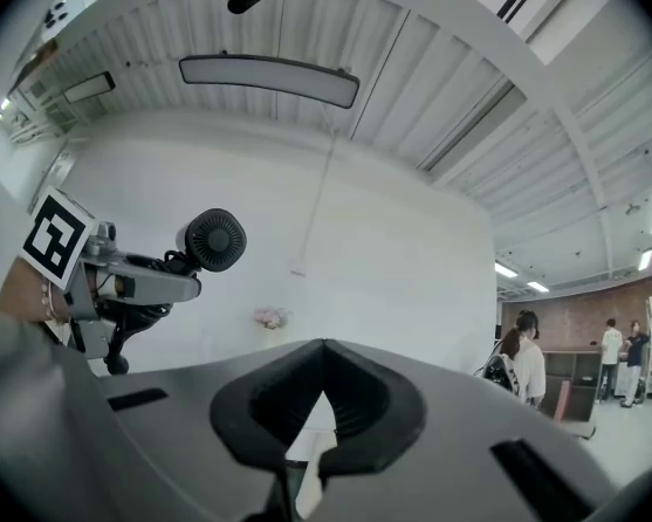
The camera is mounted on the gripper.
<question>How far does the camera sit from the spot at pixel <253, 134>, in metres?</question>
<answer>1.255 metres</answer>
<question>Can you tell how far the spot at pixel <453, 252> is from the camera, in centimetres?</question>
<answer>135.8 centimetres</answer>
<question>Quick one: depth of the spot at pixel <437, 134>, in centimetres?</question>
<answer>113.4 centimetres</answer>
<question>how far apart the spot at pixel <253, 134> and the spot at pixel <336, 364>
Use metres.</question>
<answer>1.748 metres</answer>
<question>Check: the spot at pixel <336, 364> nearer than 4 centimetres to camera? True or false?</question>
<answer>false</answer>
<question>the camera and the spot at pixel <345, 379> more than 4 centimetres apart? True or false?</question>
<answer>true</answer>
